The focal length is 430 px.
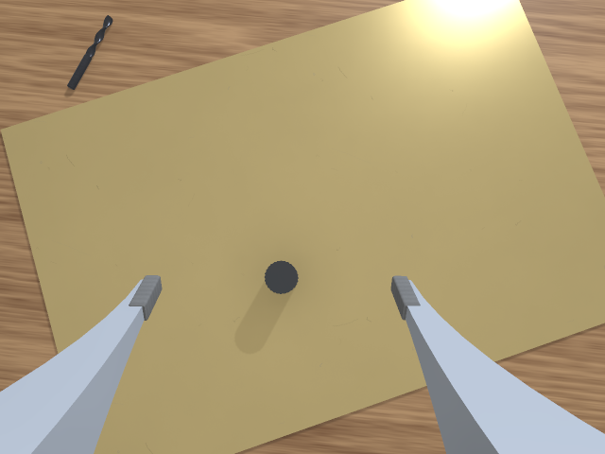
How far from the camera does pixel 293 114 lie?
0.32 meters

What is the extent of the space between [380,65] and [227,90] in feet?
0.38

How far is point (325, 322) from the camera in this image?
0.30 m

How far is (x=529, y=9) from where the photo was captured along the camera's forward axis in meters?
0.33

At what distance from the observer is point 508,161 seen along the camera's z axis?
31.1 centimetres

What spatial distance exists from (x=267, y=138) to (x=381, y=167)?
85 mm

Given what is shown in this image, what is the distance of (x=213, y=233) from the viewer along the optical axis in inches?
12.04

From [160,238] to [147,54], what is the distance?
140 mm

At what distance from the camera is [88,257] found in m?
0.30

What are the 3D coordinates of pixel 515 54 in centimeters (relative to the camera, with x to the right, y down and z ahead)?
(15.8, -12.8, 32.1)

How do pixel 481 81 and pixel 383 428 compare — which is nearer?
pixel 383 428

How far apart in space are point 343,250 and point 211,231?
0.308ft

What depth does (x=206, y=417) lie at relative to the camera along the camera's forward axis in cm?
29.0

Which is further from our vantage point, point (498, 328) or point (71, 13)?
point (71, 13)

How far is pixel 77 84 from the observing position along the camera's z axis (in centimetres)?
32.1

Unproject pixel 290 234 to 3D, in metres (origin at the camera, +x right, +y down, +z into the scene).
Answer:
(-0.008, 0.005, 0.305)

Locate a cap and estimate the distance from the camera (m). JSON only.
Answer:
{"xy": [281, 277], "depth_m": 0.271}
